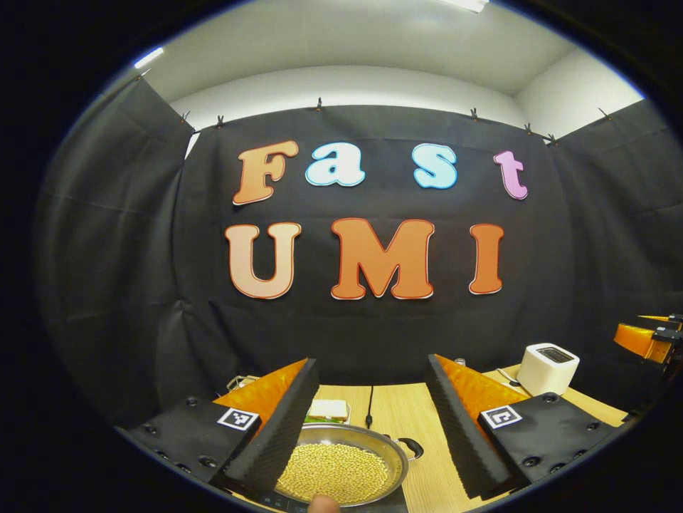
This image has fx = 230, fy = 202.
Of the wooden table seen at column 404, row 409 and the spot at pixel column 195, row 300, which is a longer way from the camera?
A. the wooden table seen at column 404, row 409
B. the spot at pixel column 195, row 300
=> B. the spot at pixel column 195, row 300
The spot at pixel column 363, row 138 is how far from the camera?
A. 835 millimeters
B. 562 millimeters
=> A. 835 millimeters
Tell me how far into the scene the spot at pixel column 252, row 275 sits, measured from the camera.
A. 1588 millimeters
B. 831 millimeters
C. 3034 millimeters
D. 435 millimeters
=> B. 831 millimeters
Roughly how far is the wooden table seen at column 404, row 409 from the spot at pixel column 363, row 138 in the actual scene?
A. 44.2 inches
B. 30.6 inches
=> A. 44.2 inches
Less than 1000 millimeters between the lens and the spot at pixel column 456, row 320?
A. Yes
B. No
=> A. Yes
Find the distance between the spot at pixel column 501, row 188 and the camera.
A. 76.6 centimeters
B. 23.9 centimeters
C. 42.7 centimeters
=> A. 76.6 centimeters
